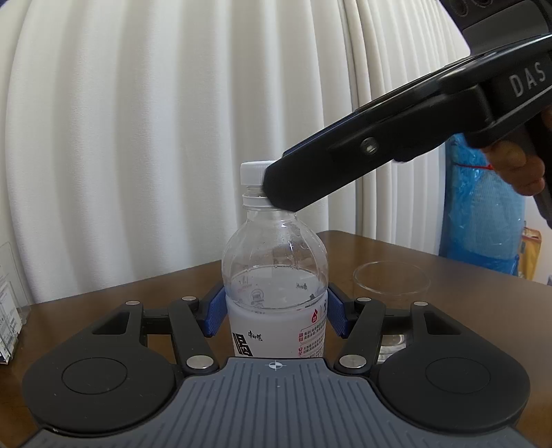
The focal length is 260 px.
> Distance between the spot at (87, 85) and the white pleated curtain at (172, 121) please
Give it in meters. Number only. Answer "can't see it" if you can't see it.
0.196
> Measure how much further back the spot at (336, 62) is relative to the bottle at (275, 276). Give it in meters. Number only. Answer "can't see it" if you can't see it.
0.516
> depth from camera for the brown wooden table at (396, 252)
Give it in meters. Number only. Answer "can't see it" if you can't see it.
0.495
